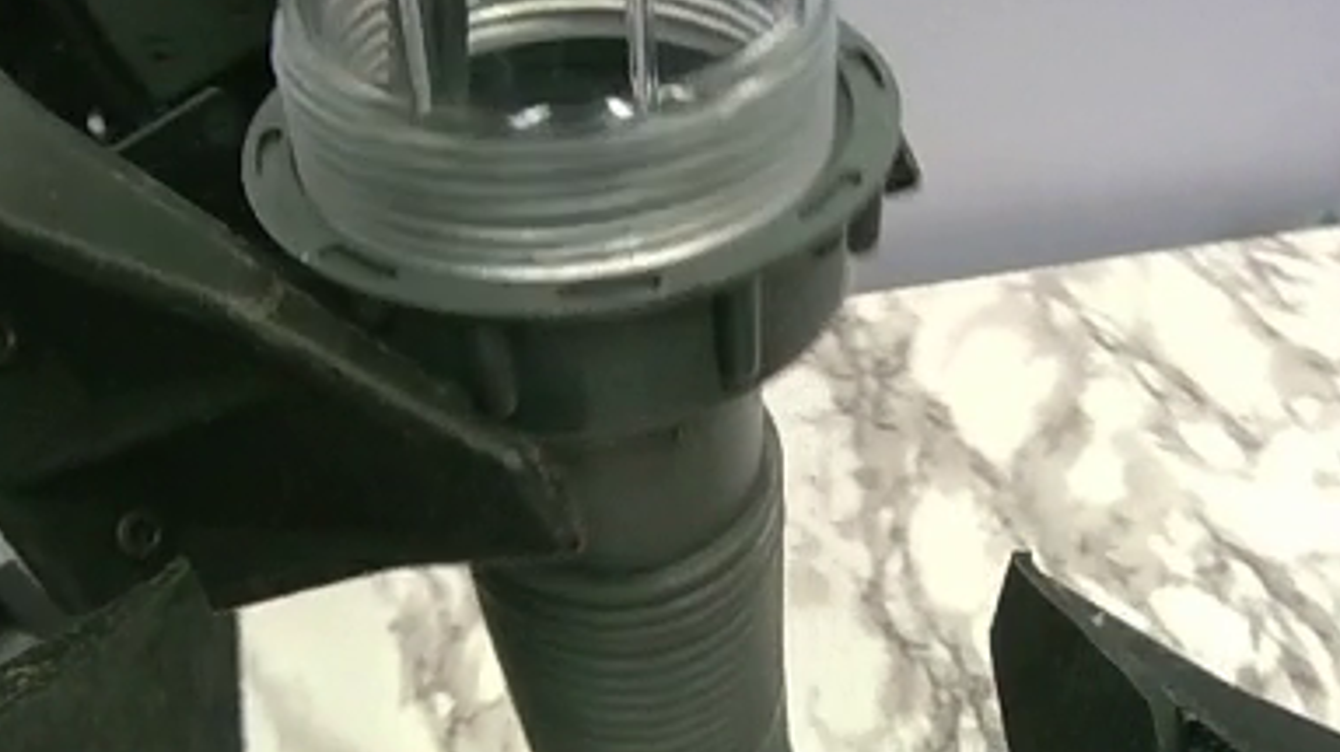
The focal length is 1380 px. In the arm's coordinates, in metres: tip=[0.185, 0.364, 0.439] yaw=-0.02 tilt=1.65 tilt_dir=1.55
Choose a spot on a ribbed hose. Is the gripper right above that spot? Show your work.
Ribbed hose: pixel (683, 634)
Where the gripper would land: (600, 608)
Gap right in the picture ≈ 0.011 m
Gap up in the picture ≈ 0.016 m
Picture right, in the arm's axes = (cos(yaw), sin(yaw)) = (cos(-0.02), sin(-0.02)) = (1.000, -0.020)
Picture up, in the arm's axes = (-sin(yaw), cos(yaw)) = (0.020, 1.000)
Move = gap right × picture right + gap up × picture up = 0.011 × (1.000, -0.020) + 0.016 × (0.020, 1.000) = (0.011, 0.016) m
Goal = tip + move = (0.185, 0.364) + (0.011, 0.016) = (0.196, 0.380) m
Distance to move = √(0.011² + 0.016²) = 0.019 m
Lined up (within 0.02 m)? 0.019 < 0.02, so yes
